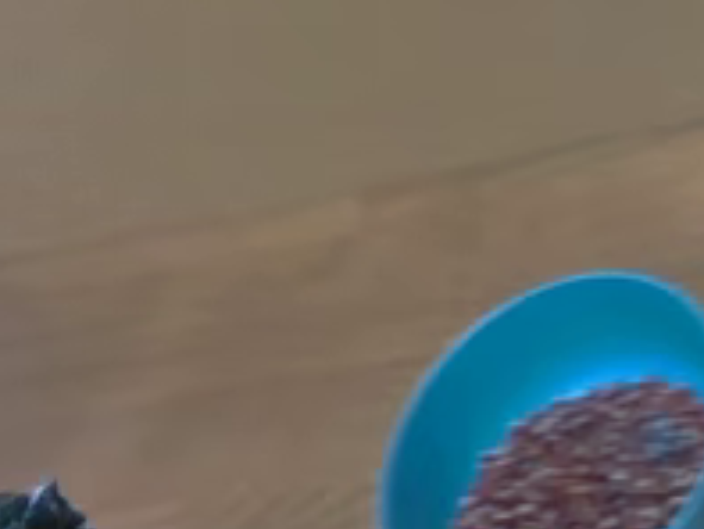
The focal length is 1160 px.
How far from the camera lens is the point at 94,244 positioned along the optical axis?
42.85 inches

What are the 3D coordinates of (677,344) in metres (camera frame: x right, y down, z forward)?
(0.150, 0.039, 0.532)

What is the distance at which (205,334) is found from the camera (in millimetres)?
902

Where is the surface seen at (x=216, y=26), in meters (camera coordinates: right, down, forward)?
(-0.089, -0.162, 0.823)

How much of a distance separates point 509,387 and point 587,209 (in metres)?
0.209

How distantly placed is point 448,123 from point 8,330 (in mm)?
452

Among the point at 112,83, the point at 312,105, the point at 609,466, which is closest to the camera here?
the point at 609,466

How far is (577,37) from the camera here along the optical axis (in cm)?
71.5

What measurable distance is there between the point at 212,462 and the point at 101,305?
0.259m

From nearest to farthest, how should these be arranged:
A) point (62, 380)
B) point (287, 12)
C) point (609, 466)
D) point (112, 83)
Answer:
point (609, 466), point (287, 12), point (112, 83), point (62, 380)

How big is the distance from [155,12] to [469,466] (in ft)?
1.368

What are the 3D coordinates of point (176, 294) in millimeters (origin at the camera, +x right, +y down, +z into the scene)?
(-128, 21, 964)

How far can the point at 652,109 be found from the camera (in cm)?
73.8

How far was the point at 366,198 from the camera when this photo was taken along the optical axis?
0.903 m

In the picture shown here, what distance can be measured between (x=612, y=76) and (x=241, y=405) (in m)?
0.327

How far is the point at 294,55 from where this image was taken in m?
0.816

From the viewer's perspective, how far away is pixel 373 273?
2.736ft

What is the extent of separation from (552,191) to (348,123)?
162 mm

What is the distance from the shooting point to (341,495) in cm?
70.8

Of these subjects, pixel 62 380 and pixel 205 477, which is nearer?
pixel 205 477

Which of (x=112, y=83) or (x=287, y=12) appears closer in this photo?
(x=287, y=12)

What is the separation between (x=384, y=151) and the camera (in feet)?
2.838
